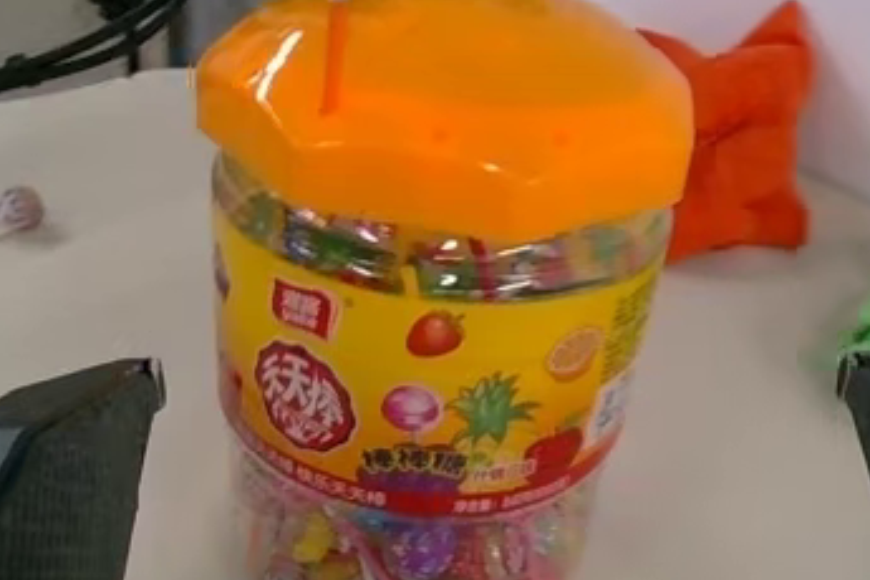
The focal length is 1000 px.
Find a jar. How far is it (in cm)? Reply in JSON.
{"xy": [442, 243], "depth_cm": 26.2}
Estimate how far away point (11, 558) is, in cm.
6.8
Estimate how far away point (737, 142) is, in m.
0.642
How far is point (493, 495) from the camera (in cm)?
31.1
